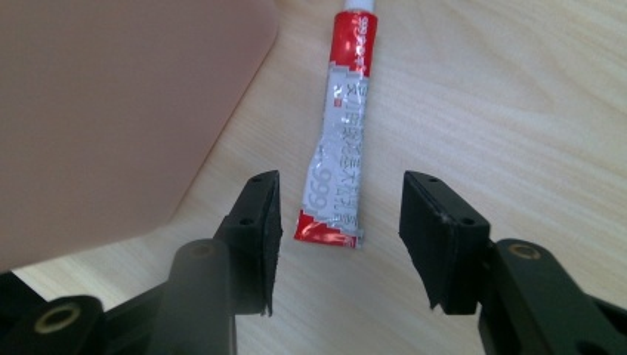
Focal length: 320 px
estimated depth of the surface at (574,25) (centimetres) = 15
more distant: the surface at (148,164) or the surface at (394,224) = surface at (394,224)
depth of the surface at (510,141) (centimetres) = 15
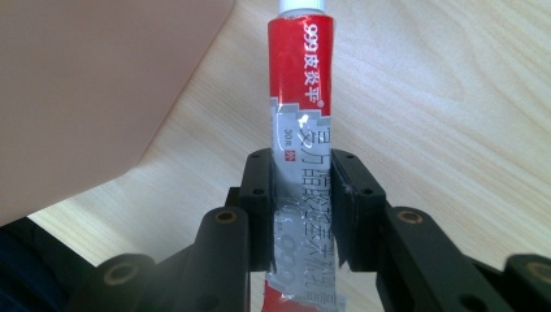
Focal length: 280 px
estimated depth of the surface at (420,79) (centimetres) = 16
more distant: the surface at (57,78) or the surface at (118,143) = surface at (118,143)
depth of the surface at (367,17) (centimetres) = 15
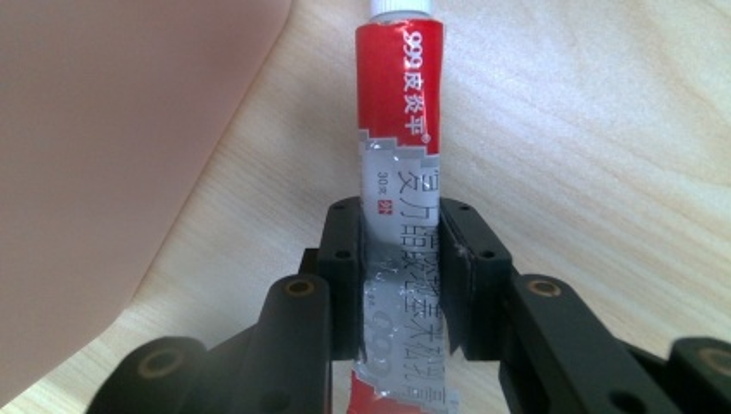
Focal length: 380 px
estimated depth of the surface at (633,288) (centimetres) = 12
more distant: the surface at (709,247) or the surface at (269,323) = surface at (709,247)
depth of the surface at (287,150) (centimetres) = 12
